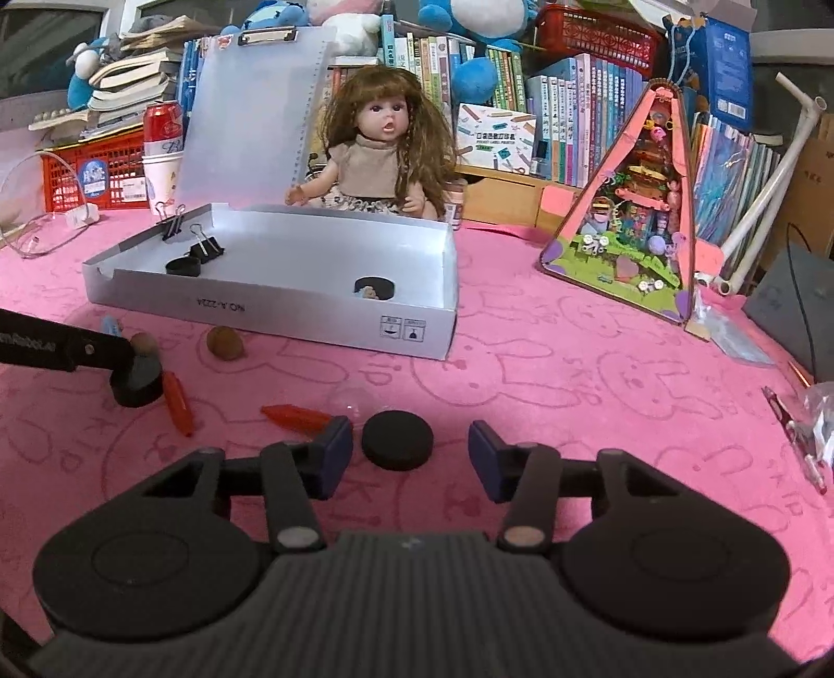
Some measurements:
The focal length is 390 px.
the black disc width - 0.033m
the pink cloth camera distance - 0.247m
